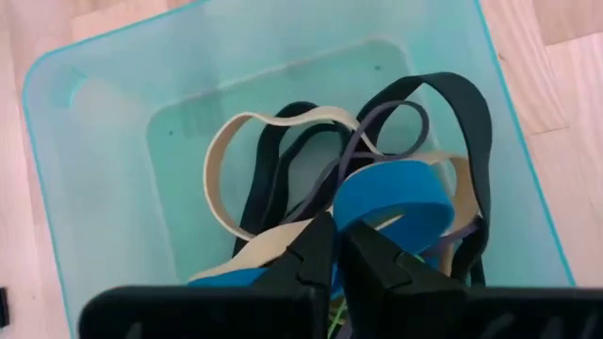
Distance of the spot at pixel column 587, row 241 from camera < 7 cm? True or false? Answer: False.
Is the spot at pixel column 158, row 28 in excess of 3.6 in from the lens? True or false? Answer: True.
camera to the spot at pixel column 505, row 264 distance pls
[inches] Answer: 6.3
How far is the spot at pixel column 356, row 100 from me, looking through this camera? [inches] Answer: 6.9
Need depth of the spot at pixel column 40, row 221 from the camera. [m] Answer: 0.197
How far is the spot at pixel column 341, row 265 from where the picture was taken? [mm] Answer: 94
